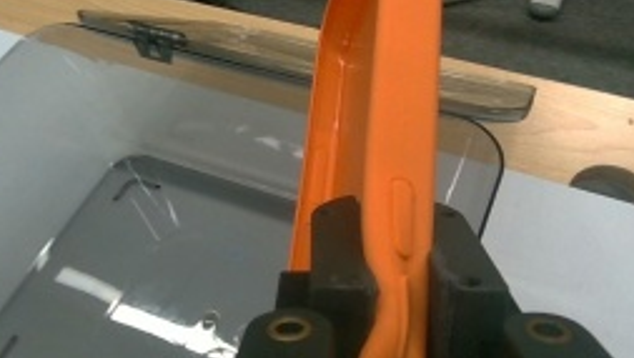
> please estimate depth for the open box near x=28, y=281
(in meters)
Around 0.300 m
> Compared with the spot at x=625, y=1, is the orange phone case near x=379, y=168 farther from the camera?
No
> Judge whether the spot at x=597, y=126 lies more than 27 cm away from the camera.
Yes
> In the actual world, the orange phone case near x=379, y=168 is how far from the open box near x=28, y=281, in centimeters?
Around 27.9 cm
